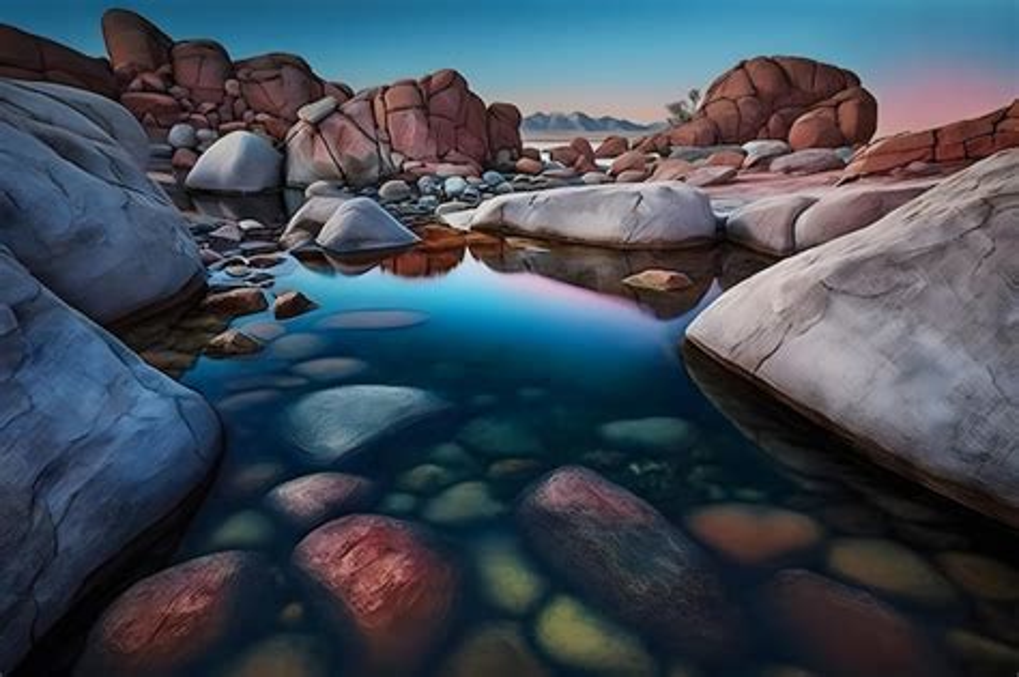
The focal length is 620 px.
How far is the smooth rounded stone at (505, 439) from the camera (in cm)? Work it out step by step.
Endpoints: (458, 437), (538, 438)
True size ≈ 25.7 cm
Apparent size = √((538 - 458)² + (438 - 437)²) = 80 px
Depth = focal length × true size / apparent size = 620 × 25.7 / 80 = 199.2 cm
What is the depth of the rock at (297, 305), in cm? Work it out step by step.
Endpoints: (273, 314), (314, 302)
True size ≈ 23.2 cm
Apparent size = √((314 - 273)² + (314 - 302)²) = 43 px
Depth = focal length × true size / apparent size = 620 × 23.2 / 43 = 334.5 cm
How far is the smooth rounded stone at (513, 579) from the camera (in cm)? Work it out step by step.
Endpoints: (477, 541), (530, 609)
True size ≈ 19.3 cm
Apparent size = √((530 - 477)² + (609 - 541)²) = 86 px
Depth = focal length × true size / apparent size = 620 × 19.3 / 86 = 139.1 cm
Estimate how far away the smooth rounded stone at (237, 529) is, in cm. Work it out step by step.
Endpoints: (209, 536), (274, 532)
True size ≈ 15.9 cm
Apparent size = √((274 - 209)² + (536 - 532)²) = 65 px
Depth = focal length × true size / apparent size = 620 × 15.9 / 65 = 151.7 cm
